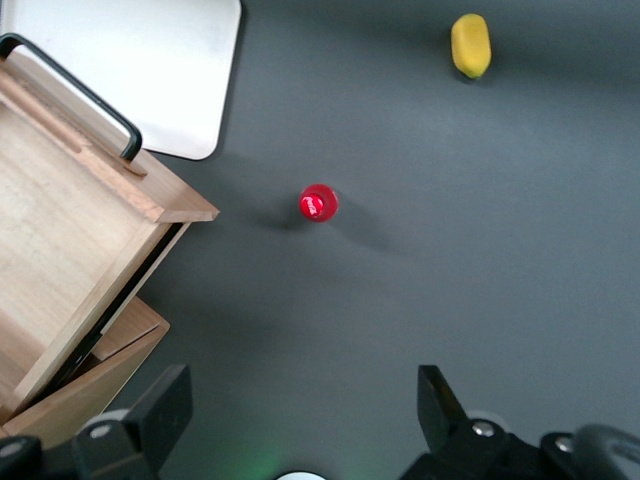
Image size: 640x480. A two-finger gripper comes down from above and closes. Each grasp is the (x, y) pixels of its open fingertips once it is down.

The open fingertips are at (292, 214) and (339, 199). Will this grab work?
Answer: Yes

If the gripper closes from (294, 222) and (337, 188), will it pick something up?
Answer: Yes

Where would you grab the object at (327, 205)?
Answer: [[309, 183], [328, 223]]

